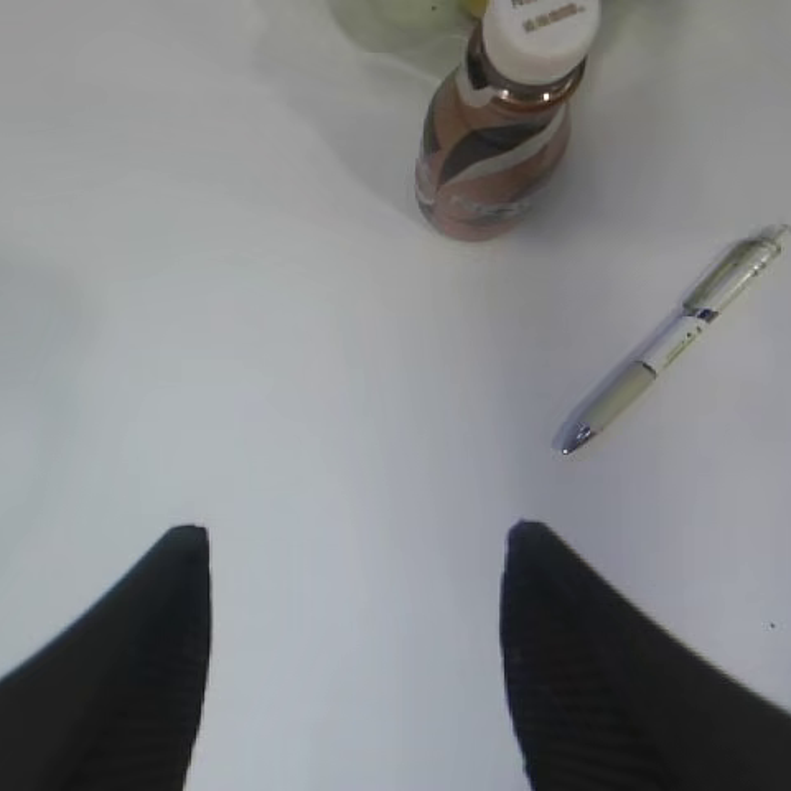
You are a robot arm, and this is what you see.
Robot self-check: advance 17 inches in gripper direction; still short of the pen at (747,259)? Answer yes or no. no
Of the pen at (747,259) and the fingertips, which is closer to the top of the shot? the pen at (747,259)
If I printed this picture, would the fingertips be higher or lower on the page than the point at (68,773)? higher
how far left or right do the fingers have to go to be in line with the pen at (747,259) 7.2 inches right
